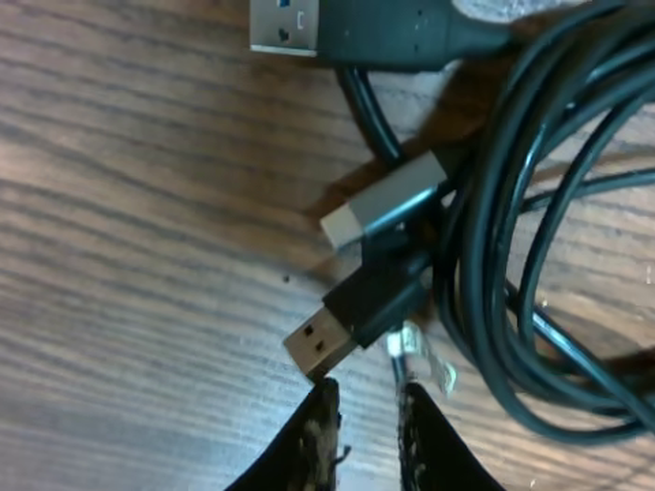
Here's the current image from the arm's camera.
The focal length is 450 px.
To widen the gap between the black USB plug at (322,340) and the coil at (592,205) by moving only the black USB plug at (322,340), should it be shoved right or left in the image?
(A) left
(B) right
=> (A) left
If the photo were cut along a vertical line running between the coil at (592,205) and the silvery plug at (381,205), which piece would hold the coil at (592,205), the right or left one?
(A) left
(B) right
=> (B) right
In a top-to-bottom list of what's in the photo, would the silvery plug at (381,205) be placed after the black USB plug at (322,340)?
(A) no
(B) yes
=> (A) no
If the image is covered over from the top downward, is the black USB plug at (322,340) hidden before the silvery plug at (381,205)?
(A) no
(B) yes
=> (A) no
